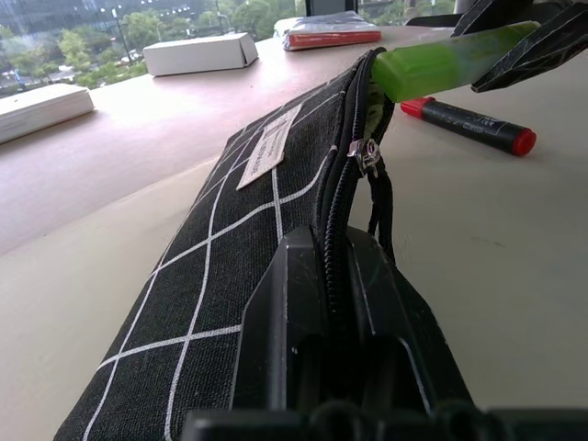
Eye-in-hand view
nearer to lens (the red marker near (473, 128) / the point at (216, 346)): The point at (216, 346)
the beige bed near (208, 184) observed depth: Can't see any beige bed
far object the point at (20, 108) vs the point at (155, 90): The point at (155, 90)
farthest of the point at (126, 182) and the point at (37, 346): The point at (126, 182)
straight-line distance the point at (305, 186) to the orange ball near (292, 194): Not in the image
